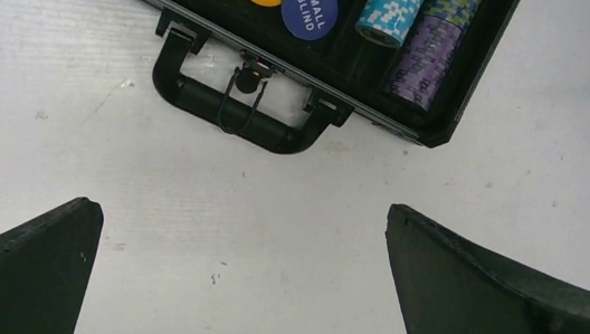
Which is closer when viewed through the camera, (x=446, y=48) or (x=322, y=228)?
(x=446, y=48)

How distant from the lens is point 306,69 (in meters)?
0.363

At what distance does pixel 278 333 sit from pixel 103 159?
8.57 inches

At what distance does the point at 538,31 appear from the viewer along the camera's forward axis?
1.490 ft

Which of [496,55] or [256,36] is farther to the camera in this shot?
[496,55]

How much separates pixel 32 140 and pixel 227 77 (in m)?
0.157

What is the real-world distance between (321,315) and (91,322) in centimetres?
20.1

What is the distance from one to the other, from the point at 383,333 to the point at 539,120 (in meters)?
0.249

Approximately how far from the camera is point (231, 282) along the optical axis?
0.417m

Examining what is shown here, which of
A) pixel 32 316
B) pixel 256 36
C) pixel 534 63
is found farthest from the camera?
pixel 534 63

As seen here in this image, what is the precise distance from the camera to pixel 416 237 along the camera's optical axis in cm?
12.4

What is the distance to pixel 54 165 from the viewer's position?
1.185 feet

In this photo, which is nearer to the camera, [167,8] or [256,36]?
[167,8]

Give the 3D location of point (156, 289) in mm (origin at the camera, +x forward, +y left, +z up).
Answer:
(401, 116, -103)

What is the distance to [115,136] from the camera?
37.0cm

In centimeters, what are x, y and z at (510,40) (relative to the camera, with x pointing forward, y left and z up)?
(44.8, -19.3, 11.4)

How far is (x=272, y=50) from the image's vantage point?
35.5cm

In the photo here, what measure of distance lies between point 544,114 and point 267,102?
27.0 cm

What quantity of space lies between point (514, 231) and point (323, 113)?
0.237 m

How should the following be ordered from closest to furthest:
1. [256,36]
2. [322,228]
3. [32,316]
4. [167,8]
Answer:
[32,316] < [167,8] < [256,36] < [322,228]

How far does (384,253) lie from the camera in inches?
17.81

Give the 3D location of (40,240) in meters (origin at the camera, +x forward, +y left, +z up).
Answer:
(0.107, 0.058, -0.017)

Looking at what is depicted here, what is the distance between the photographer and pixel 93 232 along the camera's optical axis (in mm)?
143
